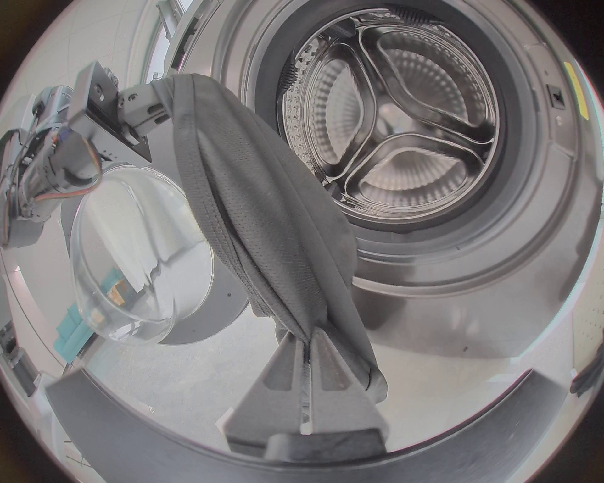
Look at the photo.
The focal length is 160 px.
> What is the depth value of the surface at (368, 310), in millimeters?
286
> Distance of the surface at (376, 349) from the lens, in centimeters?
35
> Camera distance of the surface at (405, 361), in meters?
0.29
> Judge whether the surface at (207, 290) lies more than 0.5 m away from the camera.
No
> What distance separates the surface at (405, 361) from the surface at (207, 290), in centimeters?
45
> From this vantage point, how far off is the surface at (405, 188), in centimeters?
38
